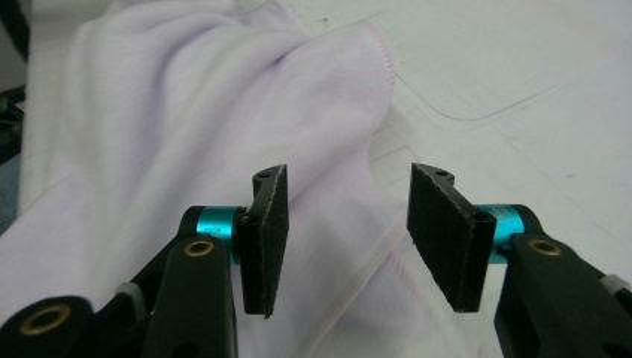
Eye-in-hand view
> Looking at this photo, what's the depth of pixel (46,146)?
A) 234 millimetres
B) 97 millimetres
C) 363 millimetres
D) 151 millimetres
A)
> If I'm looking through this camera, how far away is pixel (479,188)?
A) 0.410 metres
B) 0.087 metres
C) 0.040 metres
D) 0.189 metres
D)
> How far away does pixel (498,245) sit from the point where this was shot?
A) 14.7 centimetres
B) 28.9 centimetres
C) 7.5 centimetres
C)
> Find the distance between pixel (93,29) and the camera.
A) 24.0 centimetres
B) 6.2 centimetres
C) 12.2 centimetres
A)
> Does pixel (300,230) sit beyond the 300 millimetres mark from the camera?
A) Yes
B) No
B)
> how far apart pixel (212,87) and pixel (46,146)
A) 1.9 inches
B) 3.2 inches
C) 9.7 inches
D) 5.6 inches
D)
